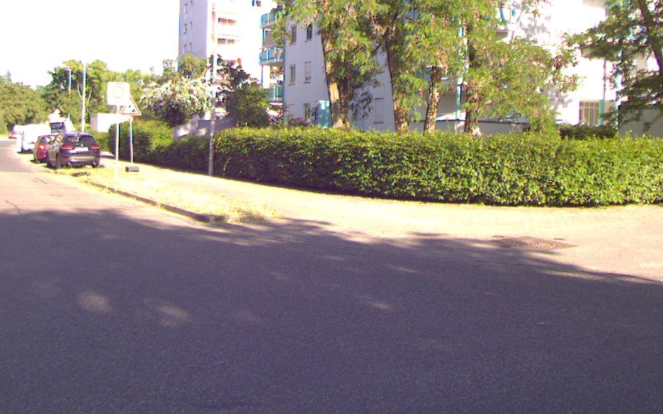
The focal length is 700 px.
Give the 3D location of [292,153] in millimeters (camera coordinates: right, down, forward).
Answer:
(-1144, -1478, 20047)

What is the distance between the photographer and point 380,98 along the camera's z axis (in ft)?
131

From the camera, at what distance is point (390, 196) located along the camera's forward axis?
55.6 feet

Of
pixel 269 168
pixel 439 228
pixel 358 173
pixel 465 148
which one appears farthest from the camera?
pixel 269 168

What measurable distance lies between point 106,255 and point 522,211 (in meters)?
9.38

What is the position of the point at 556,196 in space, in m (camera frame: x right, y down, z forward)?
(5.03, -0.28, 16.73)

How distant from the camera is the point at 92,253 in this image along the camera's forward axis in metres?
8.56

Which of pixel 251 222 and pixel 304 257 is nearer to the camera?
pixel 304 257

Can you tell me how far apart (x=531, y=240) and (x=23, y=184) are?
13.5 meters

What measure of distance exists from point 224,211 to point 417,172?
513 cm

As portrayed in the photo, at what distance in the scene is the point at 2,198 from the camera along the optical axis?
48.3 ft

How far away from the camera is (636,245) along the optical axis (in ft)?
37.7

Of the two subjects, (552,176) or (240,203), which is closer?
(240,203)

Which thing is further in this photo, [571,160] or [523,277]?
[571,160]

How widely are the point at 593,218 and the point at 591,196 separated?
2929 millimetres

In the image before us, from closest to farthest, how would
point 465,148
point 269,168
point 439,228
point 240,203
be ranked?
point 439,228 → point 240,203 → point 465,148 → point 269,168

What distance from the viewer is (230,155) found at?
78.0ft

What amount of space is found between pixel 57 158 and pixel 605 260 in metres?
23.9

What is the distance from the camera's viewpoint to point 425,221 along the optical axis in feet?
43.5

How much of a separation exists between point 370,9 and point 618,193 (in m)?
8.46

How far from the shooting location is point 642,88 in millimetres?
30589

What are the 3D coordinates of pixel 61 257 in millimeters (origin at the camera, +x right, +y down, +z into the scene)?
(-3307, 612, 8273)

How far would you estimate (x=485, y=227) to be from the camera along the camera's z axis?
12665mm
